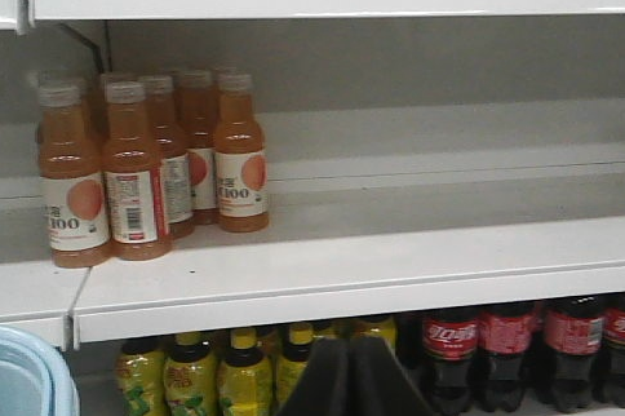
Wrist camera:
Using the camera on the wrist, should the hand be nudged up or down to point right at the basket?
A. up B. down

B

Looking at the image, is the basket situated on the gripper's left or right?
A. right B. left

B

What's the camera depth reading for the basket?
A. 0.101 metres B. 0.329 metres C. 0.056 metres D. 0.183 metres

B

